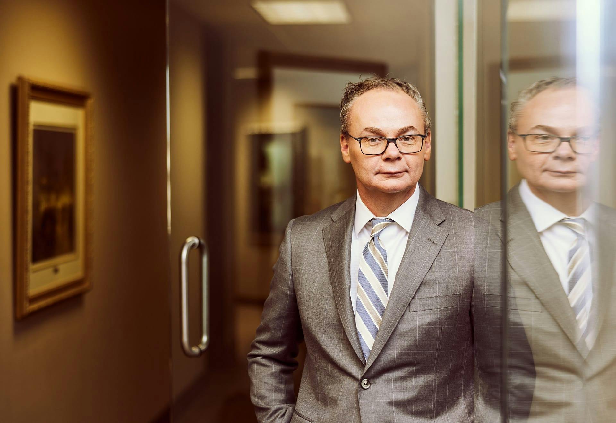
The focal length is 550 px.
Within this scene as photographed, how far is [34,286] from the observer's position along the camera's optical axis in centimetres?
231

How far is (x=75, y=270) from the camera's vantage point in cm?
261

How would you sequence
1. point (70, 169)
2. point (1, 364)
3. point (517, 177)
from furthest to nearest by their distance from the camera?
point (70, 169), point (1, 364), point (517, 177)

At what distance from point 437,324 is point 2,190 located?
1.84 m

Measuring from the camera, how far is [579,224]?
68 cm

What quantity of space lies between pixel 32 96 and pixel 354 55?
148cm

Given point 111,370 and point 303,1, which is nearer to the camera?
point 303,1

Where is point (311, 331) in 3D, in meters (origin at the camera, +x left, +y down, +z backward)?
(-0.01, 0.25, -1.16)

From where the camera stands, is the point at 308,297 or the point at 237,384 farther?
the point at 237,384

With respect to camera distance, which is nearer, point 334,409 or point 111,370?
point 334,409

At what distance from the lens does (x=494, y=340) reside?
89 cm

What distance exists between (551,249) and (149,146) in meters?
2.78

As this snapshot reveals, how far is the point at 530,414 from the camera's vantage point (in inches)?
29.0

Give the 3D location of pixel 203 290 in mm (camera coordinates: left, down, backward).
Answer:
(324, 245, -1699)

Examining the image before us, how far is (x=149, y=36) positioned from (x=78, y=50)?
2.15 ft

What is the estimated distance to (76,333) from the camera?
2.63 metres

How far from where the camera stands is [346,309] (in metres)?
1.11

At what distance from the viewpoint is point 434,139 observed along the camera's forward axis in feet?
4.19

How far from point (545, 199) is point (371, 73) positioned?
2.92 ft

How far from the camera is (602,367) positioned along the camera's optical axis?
0.67 meters

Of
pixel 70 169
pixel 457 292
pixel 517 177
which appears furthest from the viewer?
pixel 70 169

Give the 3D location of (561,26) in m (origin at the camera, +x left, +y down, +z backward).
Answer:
(-0.32, -0.23, -0.69)

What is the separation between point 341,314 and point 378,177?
0.29 meters
